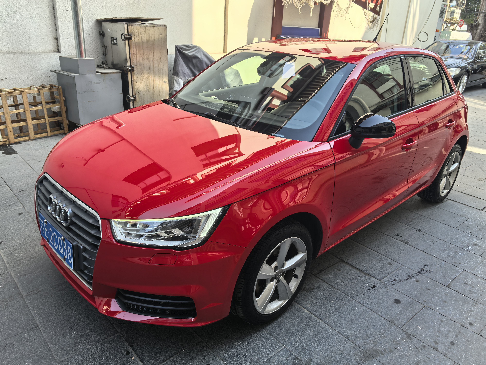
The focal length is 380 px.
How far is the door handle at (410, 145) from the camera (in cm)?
261.1
